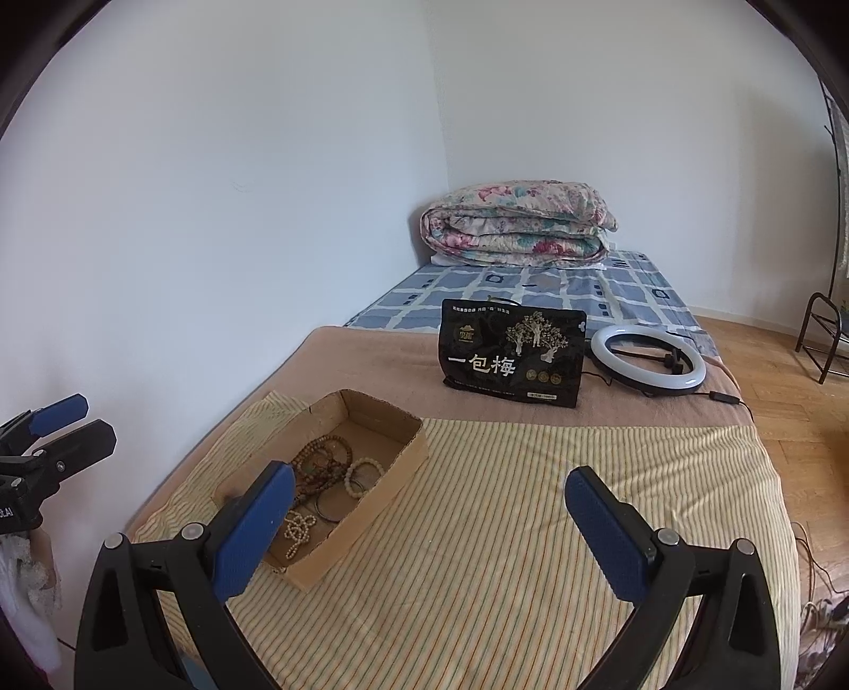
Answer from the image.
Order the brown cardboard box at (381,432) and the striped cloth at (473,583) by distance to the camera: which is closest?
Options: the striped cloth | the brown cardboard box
the striped cloth
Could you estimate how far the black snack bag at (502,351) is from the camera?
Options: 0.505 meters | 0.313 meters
0.505 meters
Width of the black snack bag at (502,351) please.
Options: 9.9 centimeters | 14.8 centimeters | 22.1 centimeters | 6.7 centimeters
14.8 centimeters
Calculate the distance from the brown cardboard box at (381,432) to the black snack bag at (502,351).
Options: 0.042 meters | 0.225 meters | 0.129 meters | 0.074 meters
0.225 meters
